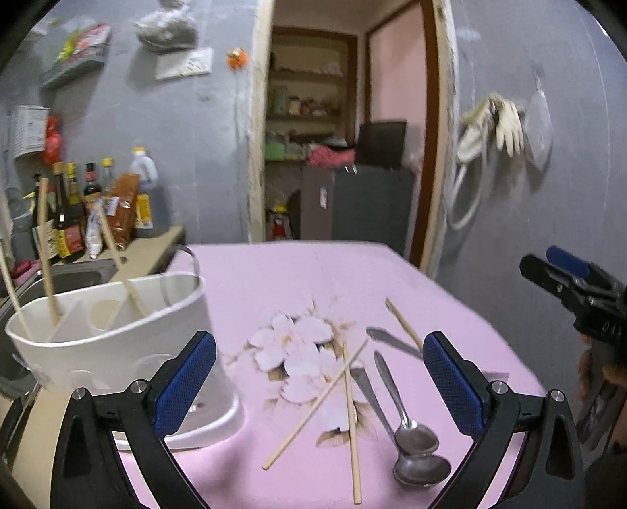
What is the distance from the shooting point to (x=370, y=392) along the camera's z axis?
8.07 inches

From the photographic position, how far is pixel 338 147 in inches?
69.96

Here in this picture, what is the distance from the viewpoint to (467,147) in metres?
0.685

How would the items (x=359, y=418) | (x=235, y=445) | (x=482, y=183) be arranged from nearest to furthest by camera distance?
(x=235, y=445)
(x=359, y=418)
(x=482, y=183)

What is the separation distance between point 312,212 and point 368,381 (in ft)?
4.053

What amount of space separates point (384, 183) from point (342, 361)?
1116 millimetres

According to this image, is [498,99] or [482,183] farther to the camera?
[482,183]

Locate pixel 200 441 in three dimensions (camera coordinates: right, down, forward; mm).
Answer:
(-89, 144, 136)

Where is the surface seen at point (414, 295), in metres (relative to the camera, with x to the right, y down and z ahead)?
(0.160, 0.064, 0.364)

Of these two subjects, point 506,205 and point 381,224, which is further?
point 381,224

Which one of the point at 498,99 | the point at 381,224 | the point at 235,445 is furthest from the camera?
the point at 381,224

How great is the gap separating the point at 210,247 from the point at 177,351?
0.406 m

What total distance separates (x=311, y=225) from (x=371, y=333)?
118.9 centimetres

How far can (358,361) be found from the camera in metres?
0.245

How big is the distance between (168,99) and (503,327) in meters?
1.344

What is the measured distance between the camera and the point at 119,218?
18.92 inches

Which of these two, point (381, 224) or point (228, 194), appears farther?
point (381, 224)

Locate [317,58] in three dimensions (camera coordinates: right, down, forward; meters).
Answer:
(0.025, -1.648, 1.602)

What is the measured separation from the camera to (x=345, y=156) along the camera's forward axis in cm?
163.1

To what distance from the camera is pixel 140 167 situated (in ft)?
1.673

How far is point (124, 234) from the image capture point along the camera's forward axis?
49.5 cm

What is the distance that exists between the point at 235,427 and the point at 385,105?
1.790 m

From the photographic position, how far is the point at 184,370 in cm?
7.3
